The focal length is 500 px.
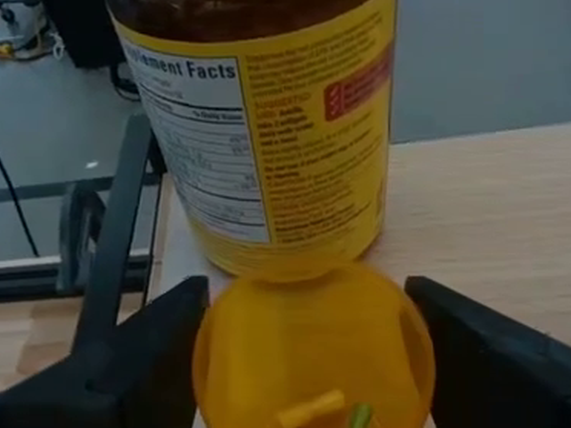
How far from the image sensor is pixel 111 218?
162 millimetres

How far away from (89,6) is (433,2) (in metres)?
1.60

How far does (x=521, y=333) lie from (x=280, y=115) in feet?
0.22

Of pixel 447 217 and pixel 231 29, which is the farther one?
pixel 447 217

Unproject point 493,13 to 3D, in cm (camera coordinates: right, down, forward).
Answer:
(93.7, -90.7, 227.2)

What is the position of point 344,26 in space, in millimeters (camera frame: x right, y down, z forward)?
(13, -41, 109)

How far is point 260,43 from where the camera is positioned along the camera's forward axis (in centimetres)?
10.4

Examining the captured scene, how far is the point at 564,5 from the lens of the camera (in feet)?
7.36

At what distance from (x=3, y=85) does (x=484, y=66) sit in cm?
222.4

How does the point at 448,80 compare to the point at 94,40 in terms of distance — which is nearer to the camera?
the point at 448,80

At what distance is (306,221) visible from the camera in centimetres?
14.6

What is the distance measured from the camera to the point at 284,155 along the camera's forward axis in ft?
0.41

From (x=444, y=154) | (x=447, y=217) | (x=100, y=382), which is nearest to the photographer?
(x=100, y=382)

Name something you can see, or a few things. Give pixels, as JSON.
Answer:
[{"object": "uncapped orange vial", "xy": [312, 382]}]

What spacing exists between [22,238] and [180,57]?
71.08 inches

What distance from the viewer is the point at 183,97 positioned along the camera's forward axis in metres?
0.12

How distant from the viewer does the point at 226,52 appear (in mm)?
105

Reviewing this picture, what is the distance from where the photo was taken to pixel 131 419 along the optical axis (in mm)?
61
